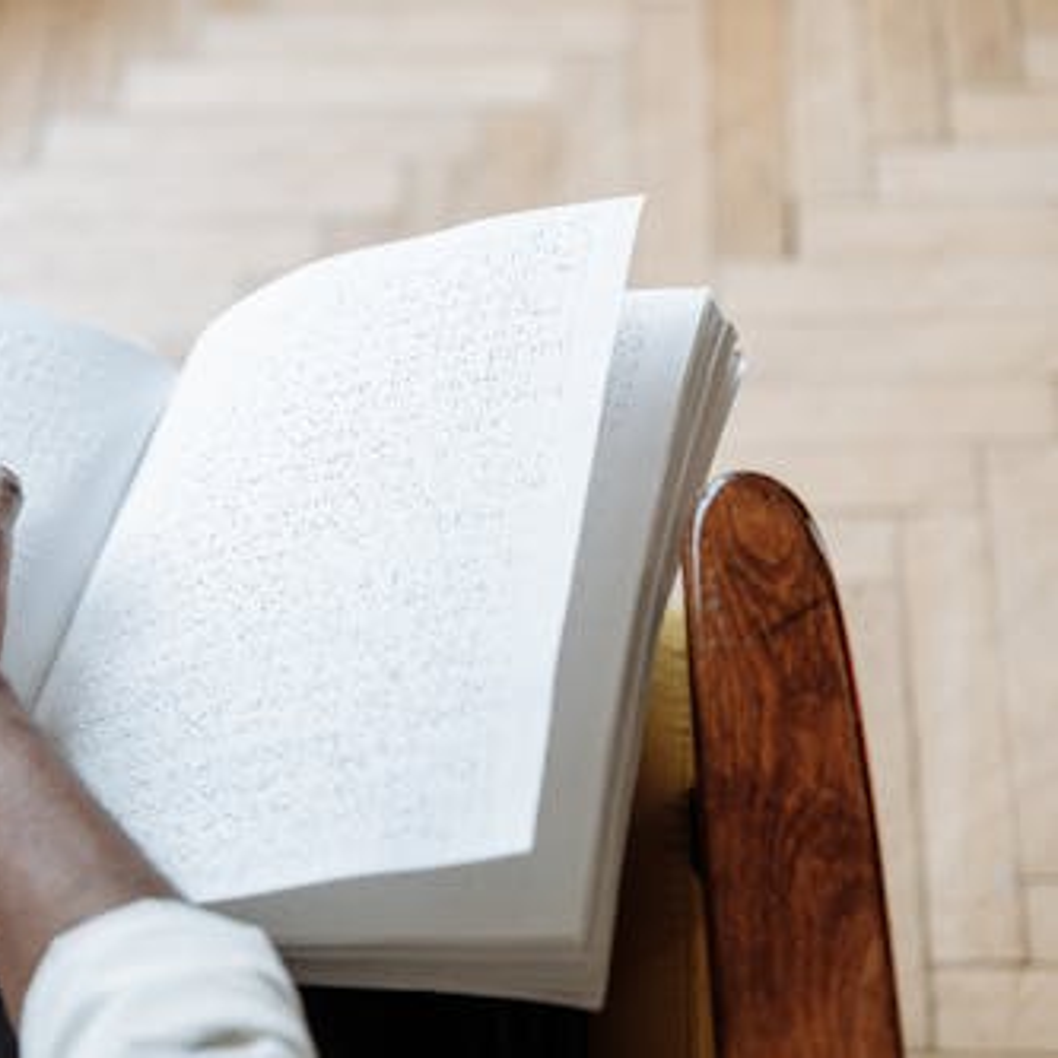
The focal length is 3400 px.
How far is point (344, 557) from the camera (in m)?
1.212
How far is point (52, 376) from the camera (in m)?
1.375
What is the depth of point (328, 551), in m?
1.219
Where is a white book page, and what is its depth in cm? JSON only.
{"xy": [351, 563], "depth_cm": 120.9}
